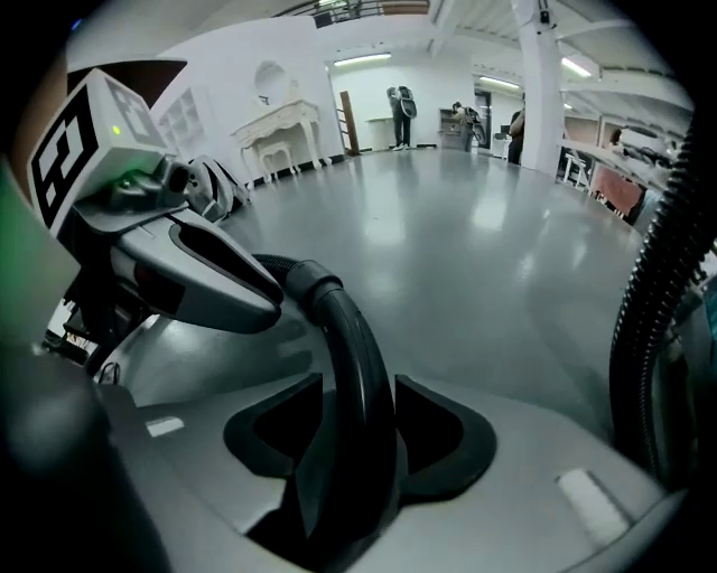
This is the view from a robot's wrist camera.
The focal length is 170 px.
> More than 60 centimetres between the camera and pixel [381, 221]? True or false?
False
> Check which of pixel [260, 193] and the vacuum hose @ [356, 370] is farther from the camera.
It would be pixel [260, 193].
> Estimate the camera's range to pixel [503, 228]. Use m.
It's about 0.25 metres away.
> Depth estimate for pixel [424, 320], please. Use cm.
Maybe 16 centimetres.
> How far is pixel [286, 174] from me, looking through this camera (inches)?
Around 72 inches.
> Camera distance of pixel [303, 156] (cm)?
Estimated at 164 centimetres.
